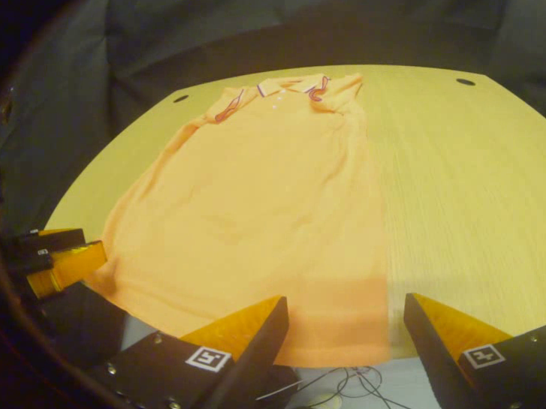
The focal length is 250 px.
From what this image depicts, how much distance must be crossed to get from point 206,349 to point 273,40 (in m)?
0.803

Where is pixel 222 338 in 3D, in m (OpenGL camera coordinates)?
(-0.030, -0.073, -0.100)

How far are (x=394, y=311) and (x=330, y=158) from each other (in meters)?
0.214

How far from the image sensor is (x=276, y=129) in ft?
1.214

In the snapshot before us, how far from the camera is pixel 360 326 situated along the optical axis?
15.1 centimetres

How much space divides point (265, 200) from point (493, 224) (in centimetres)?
24.6

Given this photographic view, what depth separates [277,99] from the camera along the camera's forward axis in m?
0.460

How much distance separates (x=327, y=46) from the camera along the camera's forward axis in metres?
0.557

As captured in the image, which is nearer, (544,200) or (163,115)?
(544,200)

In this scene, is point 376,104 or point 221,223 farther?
point 376,104

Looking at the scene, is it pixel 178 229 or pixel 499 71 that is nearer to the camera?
pixel 178 229

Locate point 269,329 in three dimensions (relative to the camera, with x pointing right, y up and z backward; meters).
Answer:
(-0.007, -0.075, -0.113)

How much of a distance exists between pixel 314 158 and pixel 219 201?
0.132m

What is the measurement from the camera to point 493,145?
0.227m

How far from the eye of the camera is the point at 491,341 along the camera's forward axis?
55 mm

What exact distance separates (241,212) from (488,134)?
38.3 centimetres

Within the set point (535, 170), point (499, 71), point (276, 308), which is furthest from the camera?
point (499, 71)

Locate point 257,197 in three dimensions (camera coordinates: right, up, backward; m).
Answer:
(-0.018, 0.008, -0.273)

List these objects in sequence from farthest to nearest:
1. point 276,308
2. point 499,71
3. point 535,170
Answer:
1. point 499,71
2. point 535,170
3. point 276,308

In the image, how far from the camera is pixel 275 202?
0.855 ft

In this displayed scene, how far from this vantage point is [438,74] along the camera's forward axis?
1.486 ft

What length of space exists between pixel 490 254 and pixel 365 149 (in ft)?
0.684

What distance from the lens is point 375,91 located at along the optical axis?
41.4 centimetres
